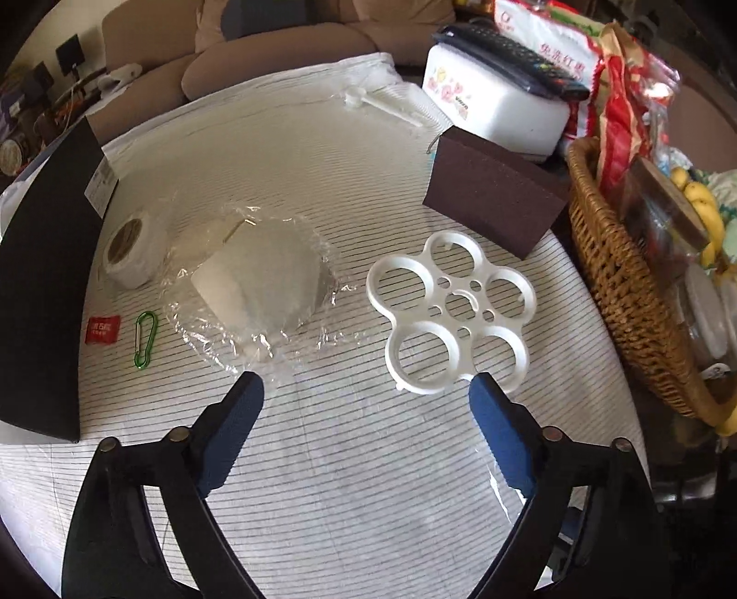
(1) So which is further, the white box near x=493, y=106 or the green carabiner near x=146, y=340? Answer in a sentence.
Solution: The white box is further away.
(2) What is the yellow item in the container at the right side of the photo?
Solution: Bananas.
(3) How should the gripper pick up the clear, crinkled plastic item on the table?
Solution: Gently, with a light pinch.
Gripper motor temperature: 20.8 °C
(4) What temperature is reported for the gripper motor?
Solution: The gripper motor temperature is reported as 20.8 °C.
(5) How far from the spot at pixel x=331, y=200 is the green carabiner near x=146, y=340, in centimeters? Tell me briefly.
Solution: Somewhere around 18.1 cm.
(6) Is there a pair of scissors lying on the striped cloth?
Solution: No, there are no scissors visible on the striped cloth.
